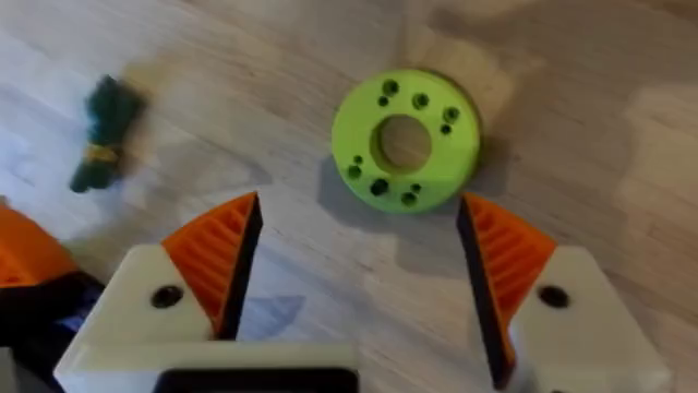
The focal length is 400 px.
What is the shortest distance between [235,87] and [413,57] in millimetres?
131

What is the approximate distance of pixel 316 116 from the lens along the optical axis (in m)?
0.27

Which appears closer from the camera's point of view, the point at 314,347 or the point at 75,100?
the point at 314,347

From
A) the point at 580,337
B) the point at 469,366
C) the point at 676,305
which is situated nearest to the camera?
the point at 580,337

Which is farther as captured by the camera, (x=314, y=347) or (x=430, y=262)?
(x=430, y=262)

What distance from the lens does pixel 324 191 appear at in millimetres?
287

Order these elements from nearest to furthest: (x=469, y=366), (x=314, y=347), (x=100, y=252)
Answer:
(x=314, y=347)
(x=469, y=366)
(x=100, y=252)

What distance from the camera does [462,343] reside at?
0.934 feet

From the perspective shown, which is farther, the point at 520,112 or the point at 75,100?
the point at 75,100

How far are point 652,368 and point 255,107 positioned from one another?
0.26 metres

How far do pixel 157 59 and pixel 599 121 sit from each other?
30.6cm

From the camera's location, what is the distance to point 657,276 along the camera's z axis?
23.2 cm

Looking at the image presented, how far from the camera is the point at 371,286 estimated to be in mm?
295

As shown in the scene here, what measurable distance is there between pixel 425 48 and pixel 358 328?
0.682 ft

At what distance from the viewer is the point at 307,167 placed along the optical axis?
28.6 centimetres

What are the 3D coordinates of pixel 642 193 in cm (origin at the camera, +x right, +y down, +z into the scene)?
(16.1, 0.2, 22.2)

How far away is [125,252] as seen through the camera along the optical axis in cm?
37.0

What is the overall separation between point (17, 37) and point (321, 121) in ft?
0.98

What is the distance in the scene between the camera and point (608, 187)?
226mm

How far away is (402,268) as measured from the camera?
283 millimetres

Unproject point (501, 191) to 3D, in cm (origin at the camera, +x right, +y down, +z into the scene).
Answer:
(9.1, 0.1, 24.6)

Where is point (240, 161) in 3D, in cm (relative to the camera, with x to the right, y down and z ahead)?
(-8.6, -2.3, 30.3)

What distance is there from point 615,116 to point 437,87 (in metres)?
0.10
